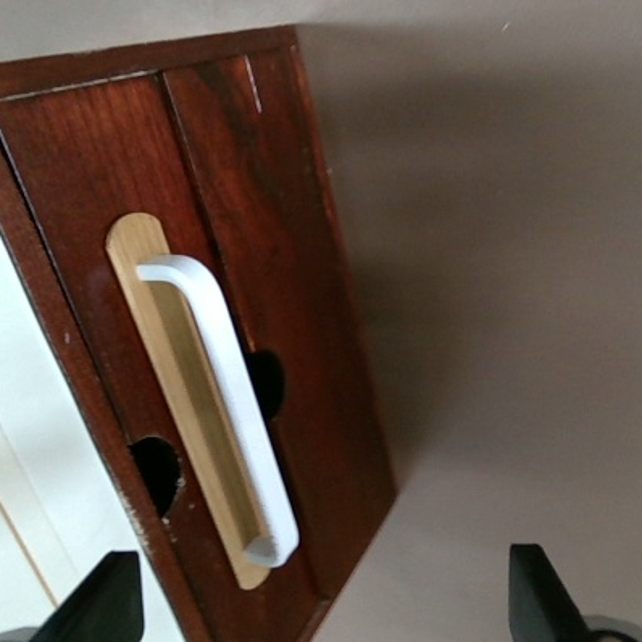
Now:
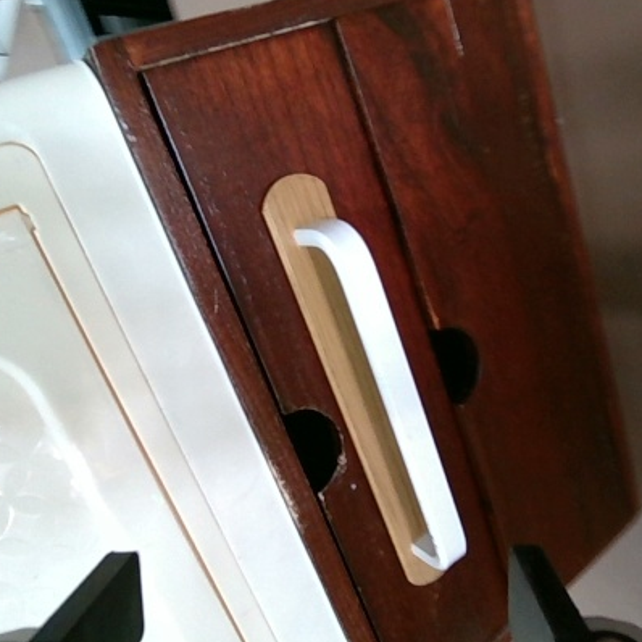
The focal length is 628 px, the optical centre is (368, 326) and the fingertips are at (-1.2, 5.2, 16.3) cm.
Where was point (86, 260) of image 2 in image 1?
out of view
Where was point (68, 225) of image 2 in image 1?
out of view
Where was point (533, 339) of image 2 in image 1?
[320, 356]
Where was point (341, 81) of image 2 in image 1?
[167, 128]
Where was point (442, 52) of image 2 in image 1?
[246, 108]
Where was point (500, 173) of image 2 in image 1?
[291, 214]
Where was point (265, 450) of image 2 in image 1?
[116, 482]
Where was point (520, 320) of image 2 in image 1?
[310, 340]
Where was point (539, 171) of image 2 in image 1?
[318, 213]
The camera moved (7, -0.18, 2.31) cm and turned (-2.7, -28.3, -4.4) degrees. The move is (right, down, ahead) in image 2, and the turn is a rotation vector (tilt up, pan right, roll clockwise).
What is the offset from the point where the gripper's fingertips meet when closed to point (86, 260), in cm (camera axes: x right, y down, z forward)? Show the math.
Same point in image 1: out of view, so can't triangulate
Depth: about 21.4 cm
Right of the camera = (x - centre x) * depth / focal length = (86 - 368) * 21.4 / 628 = -9.6 cm
Down from the camera = (y - centre y) * depth / focal length = (260 - 326) * 21.4 / 628 = -2.2 cm
From the fingertips = (right, down, depth) - fingertips = (-9.6, -2.2, 21.4) - (-1.2, 5.2, 16.3) = (-8.4, -7.4, 5.1) cm
Between the fingers? no
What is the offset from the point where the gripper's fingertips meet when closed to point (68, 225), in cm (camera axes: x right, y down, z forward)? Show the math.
Same point in image 1: out of view, so can't triangulate
Depth: about 21.0 cm
Right of the camera = (x - centre x) * depth / focal length = (68 - 368) * 21.0 / 628 = -10.0 cm
Down from the camera = (y - centre y) * depth / focal length = (225 - 326) * 21.0 / 628 = -3.4 cm
From the fingertips = (right, down, depth) - fingertips = (-10.0, -3.4, 21.0) - (-1.2, 5.2, 16.3) = (-8.8, -8.6, 4.7) cm
Between the fingers? no
